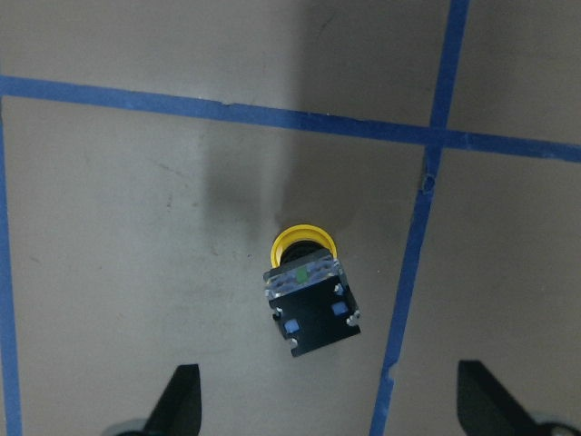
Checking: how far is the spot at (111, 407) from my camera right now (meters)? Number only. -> 0.274
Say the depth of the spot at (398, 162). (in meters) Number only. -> 0.240
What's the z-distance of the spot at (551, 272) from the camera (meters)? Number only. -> 0.265
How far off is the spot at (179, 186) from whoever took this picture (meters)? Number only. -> 0.237
